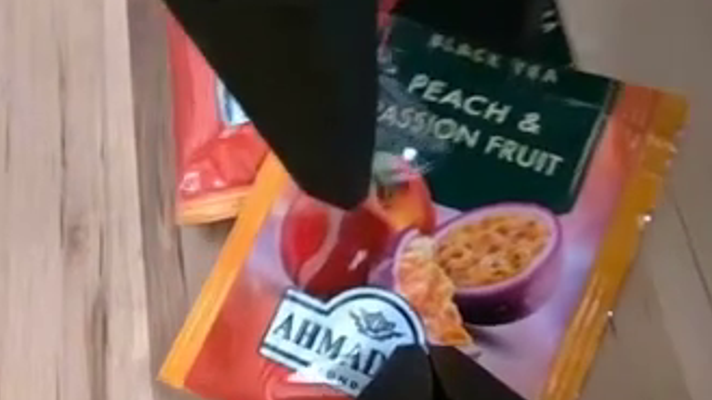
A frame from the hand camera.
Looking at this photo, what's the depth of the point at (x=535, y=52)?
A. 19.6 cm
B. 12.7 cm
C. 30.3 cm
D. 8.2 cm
B.
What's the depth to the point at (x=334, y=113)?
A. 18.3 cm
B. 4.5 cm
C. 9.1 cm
C.
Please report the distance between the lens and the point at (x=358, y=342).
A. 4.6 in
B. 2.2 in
A.
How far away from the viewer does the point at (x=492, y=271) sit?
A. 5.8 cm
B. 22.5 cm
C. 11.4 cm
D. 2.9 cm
C.
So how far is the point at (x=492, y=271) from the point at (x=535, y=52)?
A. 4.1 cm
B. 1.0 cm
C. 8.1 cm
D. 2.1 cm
A.
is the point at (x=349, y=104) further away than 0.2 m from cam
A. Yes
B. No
B.
